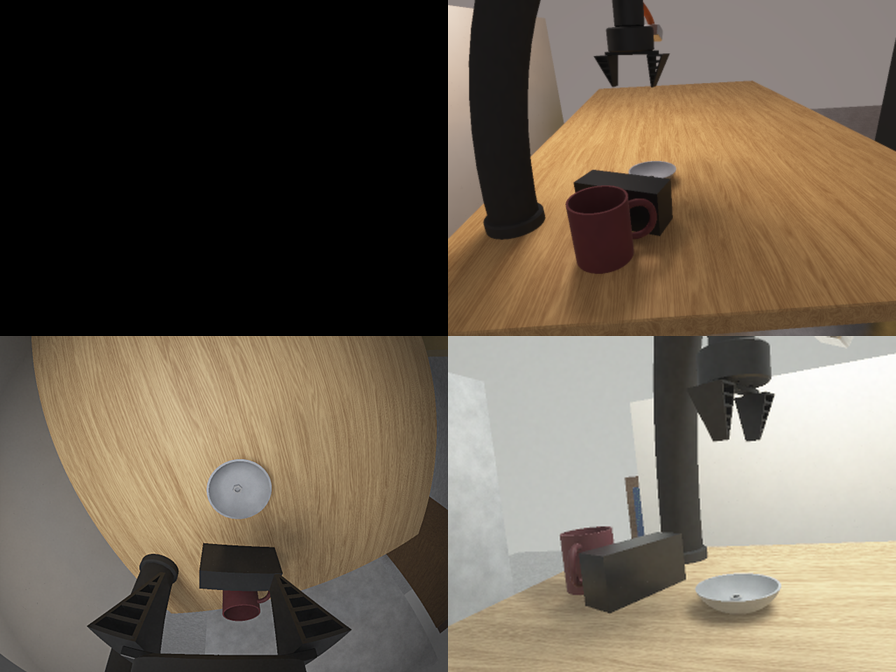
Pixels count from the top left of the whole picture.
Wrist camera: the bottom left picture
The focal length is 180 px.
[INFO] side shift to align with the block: 2.8 cm right
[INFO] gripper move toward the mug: 3.8 cm right / 20.4 cm down / 11.7 cm forward
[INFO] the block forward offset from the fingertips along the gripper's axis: 13.4 cm
